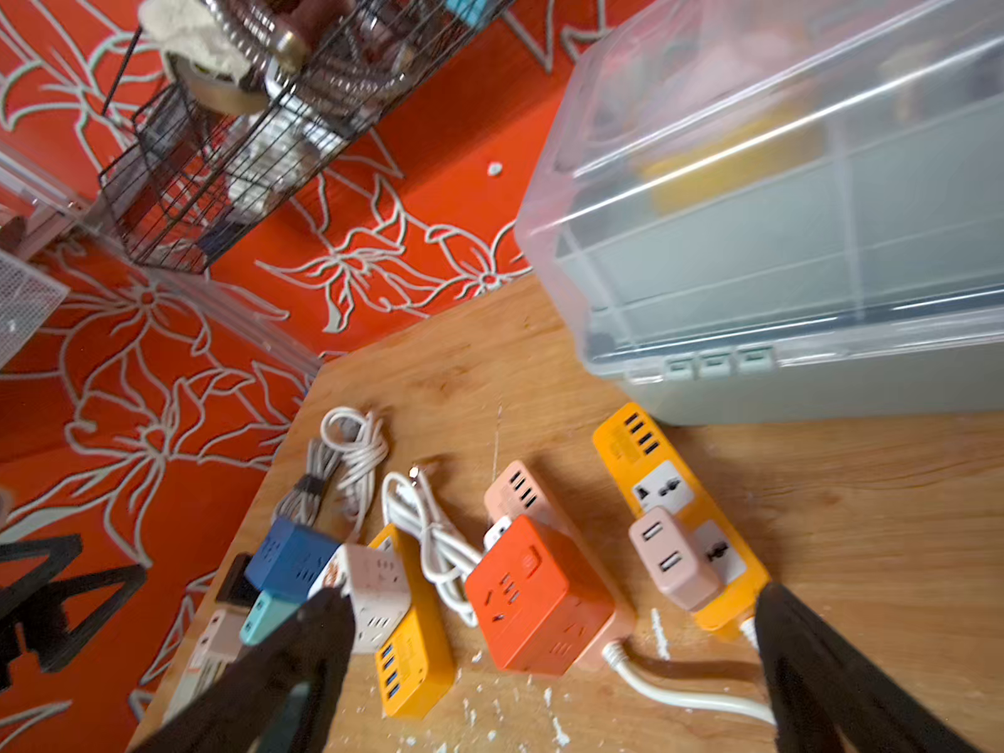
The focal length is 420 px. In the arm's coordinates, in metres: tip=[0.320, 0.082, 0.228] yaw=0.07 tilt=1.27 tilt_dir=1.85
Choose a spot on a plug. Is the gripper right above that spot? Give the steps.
Plug: at (681, 571)
Where the gripper would land: (766, 714)
Gap right in the picture ≈ -0.010 m
Gap up in the picture ≈ 0.049 m
Picture right, in the arm's axes = (cos(yaw), sin(yaw)) = (cos(0.07), sin(0.07)) = (0.998, 0.070)
Picture up, in the arm's axes = (-sin(yaw), cos(yaw)) = (-0.070, 0.998)
Move = gap right × picture right + gap up × picture up = -0.010 × (0.998, 0.070) + 0.049 × (-0.070, 0.998) = (-0.013, 0.048) m
Goal = tip + move = (0.320, 0.082) + (-0.013, 0.048) = (0.307, 0.130) m
Length of the move = √((-0.013)² + 0.048²) = 0.050 m
Lined up (within 0.02 m)? 0.050 ≥ 0.02, so no
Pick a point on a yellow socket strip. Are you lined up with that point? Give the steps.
Yellow socket strip: at (656, 479)
Where the gripper would land: (766, 714)
Gap right in the picture ≈ -0.028 m
Gap up in the picture ≈ 0.123 m
Picture right, in the arm's axes = (cos(yaw), sin(yaw)) = (cos(0.07), sin(0.07)) = (0.998, 0.070)
Picture up, in the arm's axes = (-sin(yaw), cos(yaw)) = (-0.070, 0.998)
Move = gap right × picture right + gap up × picture up = -0.028 × (0.998, 0.070) + 0.123 × (-0.070, 0.998) = (-0.037, 0.121) m
Goal = tip + move = (0.320, 0.082) + (-0.037, 0.121) = (0.283, 0.203) m
Length of the move = √((-0.037)² + 0.121²) = 0.127 m
Lined up (within 0.02 m)? 0.127 ≥ 0.02, so no
